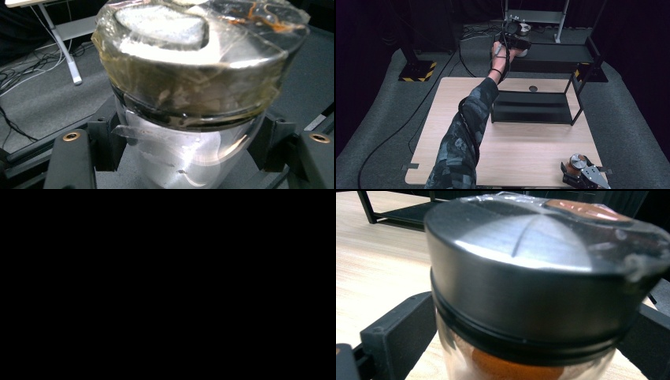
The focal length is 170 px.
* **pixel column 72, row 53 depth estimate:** 5.6 feet
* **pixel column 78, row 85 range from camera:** 4.7 feet
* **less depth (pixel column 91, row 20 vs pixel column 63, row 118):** Pixel column 63, row 118
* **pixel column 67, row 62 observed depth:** 5.2 feet
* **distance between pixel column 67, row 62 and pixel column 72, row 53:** 0.6 feet
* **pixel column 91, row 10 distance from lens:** 4.9 feet
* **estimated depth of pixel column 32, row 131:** 3.8 feet
